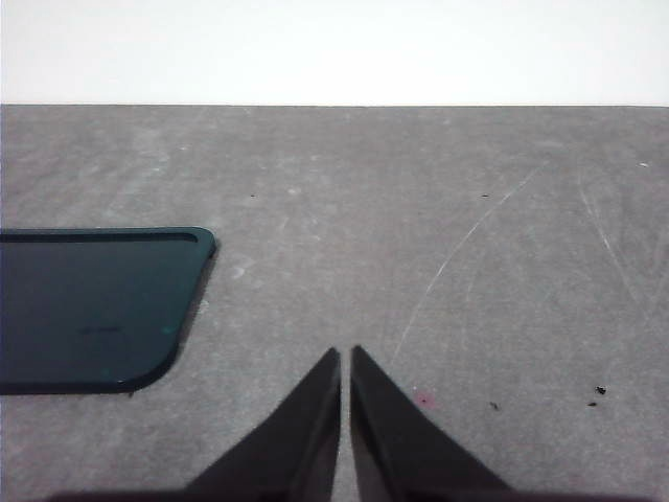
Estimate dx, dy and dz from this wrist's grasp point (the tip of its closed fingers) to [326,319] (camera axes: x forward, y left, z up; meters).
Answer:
(0.182, 0.012, -0.016)

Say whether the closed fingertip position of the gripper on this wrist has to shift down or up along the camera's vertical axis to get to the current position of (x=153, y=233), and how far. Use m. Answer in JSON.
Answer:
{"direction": "up", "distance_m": 0.043}

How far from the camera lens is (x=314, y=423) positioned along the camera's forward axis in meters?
0.08

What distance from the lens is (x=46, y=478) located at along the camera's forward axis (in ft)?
0.70

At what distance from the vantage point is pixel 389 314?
309 mm

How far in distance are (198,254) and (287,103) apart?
1.264 ft

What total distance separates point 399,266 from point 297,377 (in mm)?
127

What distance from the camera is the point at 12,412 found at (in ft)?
0.80

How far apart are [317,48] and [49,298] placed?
47.0cm

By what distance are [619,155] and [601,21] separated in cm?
21.0

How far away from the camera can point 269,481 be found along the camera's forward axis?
6.8 cm

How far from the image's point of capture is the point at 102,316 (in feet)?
0.99

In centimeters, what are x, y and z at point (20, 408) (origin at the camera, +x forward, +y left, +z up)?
(24.7, 16.9, -8.3)

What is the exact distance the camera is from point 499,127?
612 mm

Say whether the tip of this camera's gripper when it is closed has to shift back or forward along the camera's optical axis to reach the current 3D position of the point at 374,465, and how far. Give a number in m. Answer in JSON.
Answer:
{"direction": "back", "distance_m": 0.037}

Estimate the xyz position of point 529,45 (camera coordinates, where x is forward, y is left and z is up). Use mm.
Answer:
(634, -249, 274)

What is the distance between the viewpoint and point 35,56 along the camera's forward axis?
25.33 inches

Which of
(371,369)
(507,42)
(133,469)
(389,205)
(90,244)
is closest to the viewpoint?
(371,369)

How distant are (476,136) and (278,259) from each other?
0.34 m

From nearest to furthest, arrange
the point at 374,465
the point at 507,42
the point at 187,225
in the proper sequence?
the point at 374,465, the point at 187,225, the point at 507,42

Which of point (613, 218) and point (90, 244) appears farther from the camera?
point (613, 218)

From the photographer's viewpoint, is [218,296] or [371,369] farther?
[218,296]

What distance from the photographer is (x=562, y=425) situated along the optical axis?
24.0cm

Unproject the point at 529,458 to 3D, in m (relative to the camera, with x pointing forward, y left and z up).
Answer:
(0.224, -0.088, -0.099)

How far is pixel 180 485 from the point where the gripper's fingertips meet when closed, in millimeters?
139

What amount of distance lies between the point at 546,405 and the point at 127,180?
1.382 feet

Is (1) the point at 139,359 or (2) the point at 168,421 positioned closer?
(2) the point at 168,421
